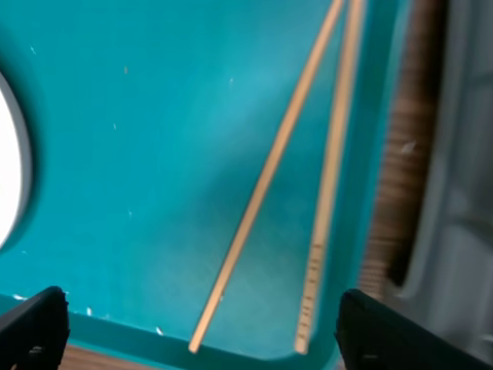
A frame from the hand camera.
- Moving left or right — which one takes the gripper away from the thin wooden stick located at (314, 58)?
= left
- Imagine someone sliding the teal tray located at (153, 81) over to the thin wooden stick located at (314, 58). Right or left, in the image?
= right
